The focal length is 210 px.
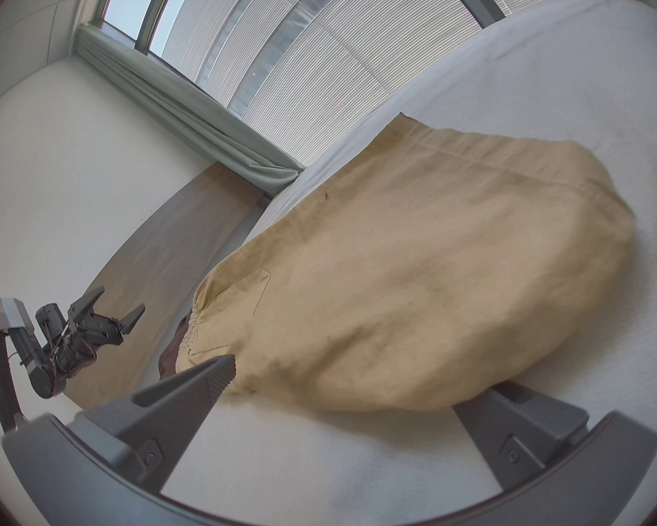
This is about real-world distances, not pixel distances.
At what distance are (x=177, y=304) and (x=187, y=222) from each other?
1.407ft

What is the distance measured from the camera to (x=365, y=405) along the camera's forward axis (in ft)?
0.237

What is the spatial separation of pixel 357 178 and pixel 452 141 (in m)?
0.117

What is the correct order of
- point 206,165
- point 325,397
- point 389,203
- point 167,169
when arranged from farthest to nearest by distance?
point 206,165 → point 167,169 → point 389,203 → point 325,397

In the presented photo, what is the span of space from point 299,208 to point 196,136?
124.6cm

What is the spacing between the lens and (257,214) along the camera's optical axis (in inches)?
49.22

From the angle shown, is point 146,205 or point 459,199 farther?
point 146,205

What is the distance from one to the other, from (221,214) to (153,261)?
1.492 feet

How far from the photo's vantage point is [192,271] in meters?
0.875

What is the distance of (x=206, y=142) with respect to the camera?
3.312 feet

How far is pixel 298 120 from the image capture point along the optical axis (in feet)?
3.299

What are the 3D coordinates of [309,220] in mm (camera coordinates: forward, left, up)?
(258, 25, 54)

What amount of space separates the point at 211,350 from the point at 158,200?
1.104 meters

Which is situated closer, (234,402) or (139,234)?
(234,402)

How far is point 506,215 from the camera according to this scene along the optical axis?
0.224ft

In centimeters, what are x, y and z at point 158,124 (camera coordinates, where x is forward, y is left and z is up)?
(96.7, 115.7, 92.3)

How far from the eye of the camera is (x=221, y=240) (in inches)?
40.68

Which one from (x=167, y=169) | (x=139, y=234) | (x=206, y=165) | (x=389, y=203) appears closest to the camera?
(x=389, y=203)

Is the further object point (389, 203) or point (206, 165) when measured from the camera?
point (206, 165)

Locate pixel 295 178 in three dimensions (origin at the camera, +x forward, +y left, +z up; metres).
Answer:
(1.139, 0.191, 0.493)

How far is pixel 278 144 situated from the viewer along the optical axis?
3.702 feet

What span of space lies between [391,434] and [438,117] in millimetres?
296

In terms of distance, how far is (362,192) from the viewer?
212 mm
